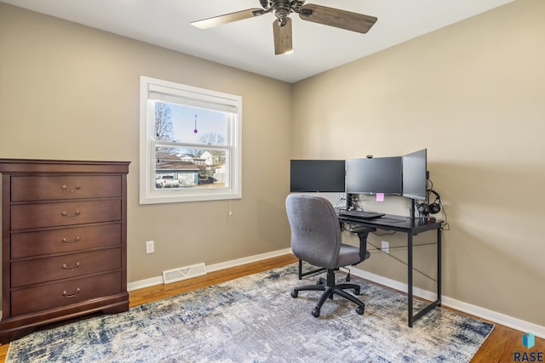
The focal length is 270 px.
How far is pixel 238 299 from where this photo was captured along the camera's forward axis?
2.56 m

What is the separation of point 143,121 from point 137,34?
33.0 inches

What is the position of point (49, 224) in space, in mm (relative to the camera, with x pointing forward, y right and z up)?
(2039, -1685, -329)

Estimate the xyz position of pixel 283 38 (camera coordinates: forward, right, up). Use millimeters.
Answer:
(2076, 89, 1102)

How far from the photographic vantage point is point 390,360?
1716 millimetres

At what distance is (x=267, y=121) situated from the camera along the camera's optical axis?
151 inches

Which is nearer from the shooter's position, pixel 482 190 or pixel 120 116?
pixel 482 190

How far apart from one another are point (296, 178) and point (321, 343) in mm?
1832

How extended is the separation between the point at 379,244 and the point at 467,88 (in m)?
1.74

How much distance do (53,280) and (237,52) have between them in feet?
8.98

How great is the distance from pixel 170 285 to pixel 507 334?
298 cm

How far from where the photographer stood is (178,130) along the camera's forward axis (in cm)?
313

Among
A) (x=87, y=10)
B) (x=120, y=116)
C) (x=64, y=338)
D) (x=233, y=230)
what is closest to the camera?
(x=64, y=338)

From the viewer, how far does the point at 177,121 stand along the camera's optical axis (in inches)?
123

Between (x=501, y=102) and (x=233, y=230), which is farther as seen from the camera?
(x=233, y=230)

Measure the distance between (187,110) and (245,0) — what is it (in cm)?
144

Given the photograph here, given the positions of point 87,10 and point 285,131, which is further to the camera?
point 285,131

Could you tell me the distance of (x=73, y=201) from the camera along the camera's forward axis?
6.96ft

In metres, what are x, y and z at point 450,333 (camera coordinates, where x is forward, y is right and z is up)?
(2.00, 1.33, -1.13)

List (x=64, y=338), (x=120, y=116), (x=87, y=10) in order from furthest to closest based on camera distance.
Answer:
(x=120, y=116), (x=87, y=10), (x=64, y=338)

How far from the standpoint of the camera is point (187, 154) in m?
3.21

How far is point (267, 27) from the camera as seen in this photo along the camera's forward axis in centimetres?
252

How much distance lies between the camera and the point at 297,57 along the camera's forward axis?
125 inches
